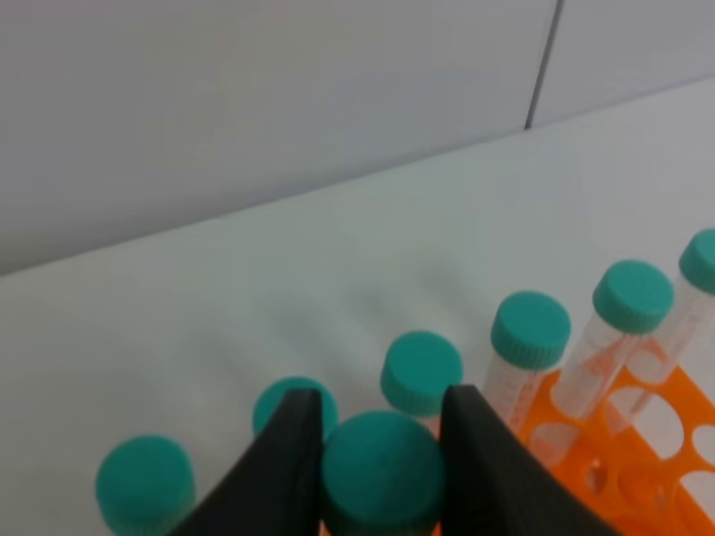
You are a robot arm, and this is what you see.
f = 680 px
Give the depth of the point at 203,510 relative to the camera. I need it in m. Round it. 0.08
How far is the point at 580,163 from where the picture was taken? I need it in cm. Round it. 42
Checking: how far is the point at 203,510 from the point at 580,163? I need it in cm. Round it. 39
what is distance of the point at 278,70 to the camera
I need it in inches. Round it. 13
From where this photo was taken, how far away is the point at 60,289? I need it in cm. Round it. 32
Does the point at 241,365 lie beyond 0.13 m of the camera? Yep.
